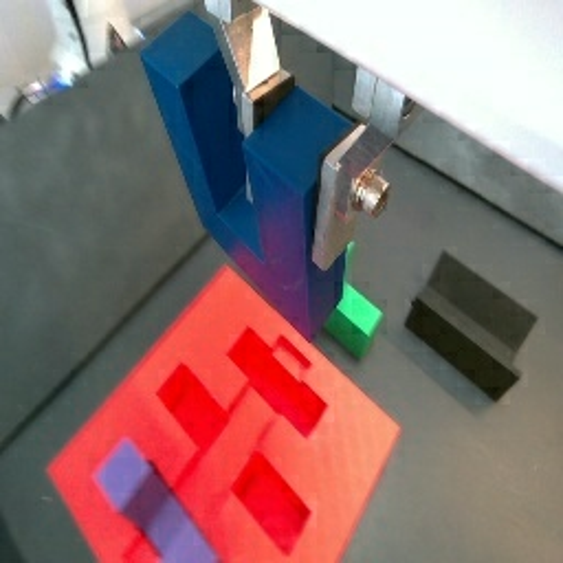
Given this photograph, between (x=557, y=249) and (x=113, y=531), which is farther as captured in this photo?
(x=557, y=249)

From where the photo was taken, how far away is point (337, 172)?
11.2cm

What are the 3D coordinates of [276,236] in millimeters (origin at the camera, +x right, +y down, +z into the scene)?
(1, -16, 154)

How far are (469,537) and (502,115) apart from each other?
36.8cm

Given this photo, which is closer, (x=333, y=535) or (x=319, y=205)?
(x=319, y=205)

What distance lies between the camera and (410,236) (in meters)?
0.50

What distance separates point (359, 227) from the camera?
1.679 feet

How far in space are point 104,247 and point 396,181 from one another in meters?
0.44

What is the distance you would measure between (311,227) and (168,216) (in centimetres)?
36.9

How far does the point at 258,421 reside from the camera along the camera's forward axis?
33.6cm

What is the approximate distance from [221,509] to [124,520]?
0.08m

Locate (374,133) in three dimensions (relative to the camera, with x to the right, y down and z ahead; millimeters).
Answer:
(32, -37, 111)

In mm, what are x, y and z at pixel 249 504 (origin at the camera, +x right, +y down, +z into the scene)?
(-25, 161, 333)

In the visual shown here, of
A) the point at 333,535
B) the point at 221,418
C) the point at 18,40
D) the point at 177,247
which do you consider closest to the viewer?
the point at 333,535

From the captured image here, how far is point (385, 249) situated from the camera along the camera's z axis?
19.43 inches

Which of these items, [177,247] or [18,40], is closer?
[177,247]

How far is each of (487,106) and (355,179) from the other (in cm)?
5.0

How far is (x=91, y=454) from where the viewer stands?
0.31 meters

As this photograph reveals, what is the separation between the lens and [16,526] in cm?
33.5

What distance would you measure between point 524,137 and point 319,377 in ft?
0.98

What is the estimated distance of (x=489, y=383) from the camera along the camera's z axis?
383 mm

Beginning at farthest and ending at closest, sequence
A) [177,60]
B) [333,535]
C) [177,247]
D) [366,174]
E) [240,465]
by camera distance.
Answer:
1. [177,247]
2. [240,465]
3. [333,535]
4. [177,60]
5. [366,174]

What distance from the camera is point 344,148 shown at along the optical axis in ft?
0.38
